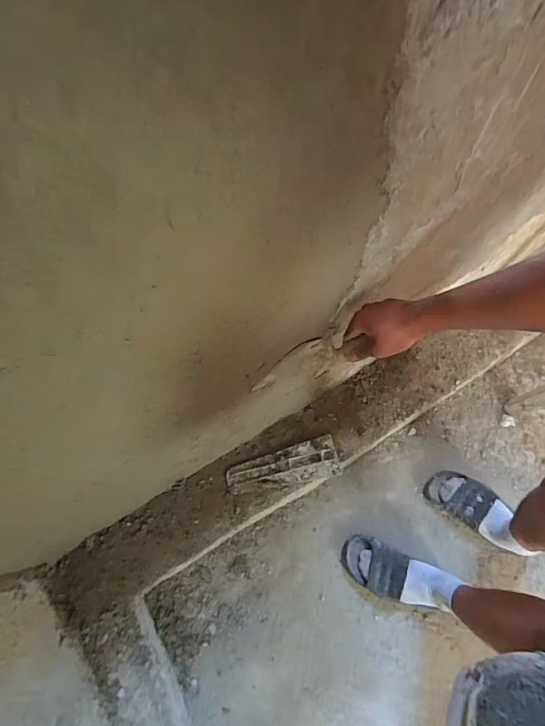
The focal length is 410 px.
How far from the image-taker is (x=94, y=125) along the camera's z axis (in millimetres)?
213

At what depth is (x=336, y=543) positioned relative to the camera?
1.09 metres

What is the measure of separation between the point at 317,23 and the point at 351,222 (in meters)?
0.22

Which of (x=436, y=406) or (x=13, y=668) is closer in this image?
(x=13, y=668)

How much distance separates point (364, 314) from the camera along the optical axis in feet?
2.10

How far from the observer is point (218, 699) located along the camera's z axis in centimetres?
97.0

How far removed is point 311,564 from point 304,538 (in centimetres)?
6.5

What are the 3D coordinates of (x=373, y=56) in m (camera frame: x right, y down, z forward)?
(0.068, -0.205, 0.277)

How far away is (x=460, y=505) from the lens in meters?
1.06

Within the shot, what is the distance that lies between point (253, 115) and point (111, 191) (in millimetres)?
102

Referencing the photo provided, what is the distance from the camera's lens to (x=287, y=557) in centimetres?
108.7

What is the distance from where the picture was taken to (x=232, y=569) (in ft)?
3.50

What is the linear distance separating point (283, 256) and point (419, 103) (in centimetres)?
17.4

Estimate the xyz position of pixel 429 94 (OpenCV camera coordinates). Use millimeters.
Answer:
(130, -222, 342)

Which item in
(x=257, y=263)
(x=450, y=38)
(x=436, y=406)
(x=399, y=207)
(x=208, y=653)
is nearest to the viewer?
(x=450, y=38)

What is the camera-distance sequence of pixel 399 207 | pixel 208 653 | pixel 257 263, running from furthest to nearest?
pixel 208 653 > pixel 399 207 > pixel 257 263

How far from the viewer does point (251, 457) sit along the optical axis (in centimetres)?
106.7

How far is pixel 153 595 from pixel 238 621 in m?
0.22

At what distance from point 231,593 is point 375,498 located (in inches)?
17.70

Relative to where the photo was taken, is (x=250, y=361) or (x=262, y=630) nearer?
(x=250, y=361)

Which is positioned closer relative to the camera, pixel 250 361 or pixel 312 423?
pixel 250 361

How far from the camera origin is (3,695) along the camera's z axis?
2.223ft

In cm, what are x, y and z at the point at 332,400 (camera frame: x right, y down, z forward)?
(16.3, 10.1, 112.1)
